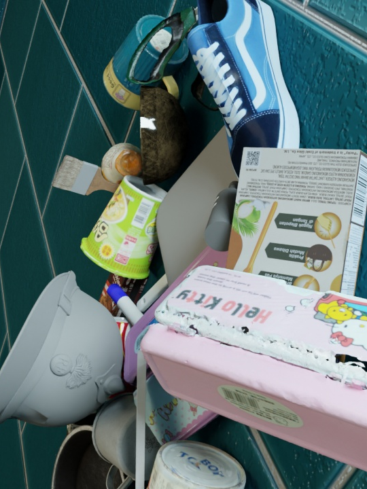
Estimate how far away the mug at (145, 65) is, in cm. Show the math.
Opposite edges: (138, 19), (138, 109)
Real size: about 12.3 cm
Size in pixels = 109 - 19 = 90 px
Focal length: about 620 px
Distance = focal length * real size / size in pixels = 620 * 12.3 / 90 = 84.7 cm
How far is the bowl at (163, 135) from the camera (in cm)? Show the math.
Opposite edges: (159, 87), (159, 183)
Real size: about 11.9 cm
Size in pixels = 183 - 87 = 96 px
Distance = focal length * real size / size in pixels = 620 * 11.9 / 96 = 76.9 cm
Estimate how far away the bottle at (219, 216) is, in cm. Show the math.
Opposite edges: (232, 181), (221, 251)
Real size: about 6.7 cm
Size in pixels = sqrt((232 - 221)^2 + (251 - 181)^2) = 71 px
Distance = focal length * real size / size in pixels = 620 * 6.7 / 71 = 58.5 cm
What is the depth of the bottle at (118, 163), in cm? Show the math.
Opposite edges: (100, 164), (141, 164)
Real size: about 5.6 cm
Size in pixels = 141 - 100 = 41 px
Distance = focal length * real size / size in pixels = 620 * 5.6 / 41 = 84.7 cm
